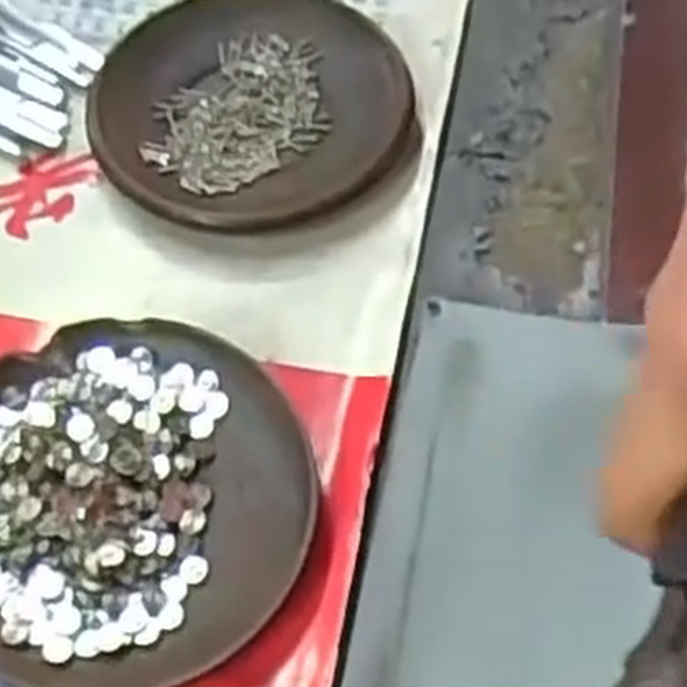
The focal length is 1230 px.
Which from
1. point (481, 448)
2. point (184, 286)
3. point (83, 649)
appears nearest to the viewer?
point (83, 649)

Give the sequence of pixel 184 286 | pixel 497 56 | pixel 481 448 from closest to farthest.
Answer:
pixel 481 448 → pixel 184 286 → pixel 497 56

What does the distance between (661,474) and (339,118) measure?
0.21 metres

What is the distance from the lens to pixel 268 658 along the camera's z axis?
0.35 metres

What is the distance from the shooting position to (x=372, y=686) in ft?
1.12

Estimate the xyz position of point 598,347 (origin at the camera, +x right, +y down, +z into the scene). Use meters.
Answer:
(0.081, 0.001, 0.394)

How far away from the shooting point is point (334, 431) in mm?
390

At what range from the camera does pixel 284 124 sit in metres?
0.45

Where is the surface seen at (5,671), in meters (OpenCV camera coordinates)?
(-0.091, 0.088, 0.334)

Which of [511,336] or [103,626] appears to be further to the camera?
[511,336]

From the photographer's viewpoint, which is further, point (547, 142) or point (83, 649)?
point (547, 142)

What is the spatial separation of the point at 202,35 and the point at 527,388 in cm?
19.2

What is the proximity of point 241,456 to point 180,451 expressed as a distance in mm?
19

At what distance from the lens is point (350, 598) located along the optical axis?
356 millimetres

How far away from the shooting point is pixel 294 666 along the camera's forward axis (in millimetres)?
348

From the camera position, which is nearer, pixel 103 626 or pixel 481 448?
pixel 103 626

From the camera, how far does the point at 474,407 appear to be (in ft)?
1.26

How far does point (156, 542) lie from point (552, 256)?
0.17 meters

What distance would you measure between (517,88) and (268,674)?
0.24 m

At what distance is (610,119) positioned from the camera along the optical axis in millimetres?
457

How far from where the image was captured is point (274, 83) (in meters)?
0.46

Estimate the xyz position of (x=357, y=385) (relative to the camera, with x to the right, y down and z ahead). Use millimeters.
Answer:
(4, 13, 394)

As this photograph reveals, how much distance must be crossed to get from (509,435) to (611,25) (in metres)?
0.19
